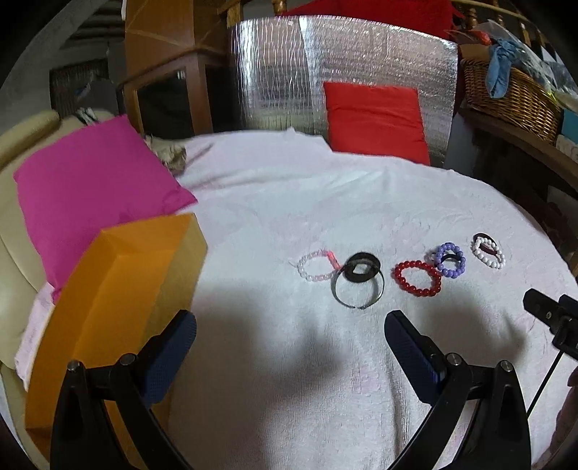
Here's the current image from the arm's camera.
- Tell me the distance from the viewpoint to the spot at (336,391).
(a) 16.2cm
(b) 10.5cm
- a
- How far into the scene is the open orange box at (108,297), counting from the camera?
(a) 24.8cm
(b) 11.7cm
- a
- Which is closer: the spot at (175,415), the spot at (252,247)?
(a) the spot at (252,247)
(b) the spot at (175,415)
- b
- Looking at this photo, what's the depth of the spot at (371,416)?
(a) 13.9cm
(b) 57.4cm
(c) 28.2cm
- a
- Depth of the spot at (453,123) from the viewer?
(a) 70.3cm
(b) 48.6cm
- a
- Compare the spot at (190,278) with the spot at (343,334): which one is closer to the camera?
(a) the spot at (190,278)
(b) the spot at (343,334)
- b
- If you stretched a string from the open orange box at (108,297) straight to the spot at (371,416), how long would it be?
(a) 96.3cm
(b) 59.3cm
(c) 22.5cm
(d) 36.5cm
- d
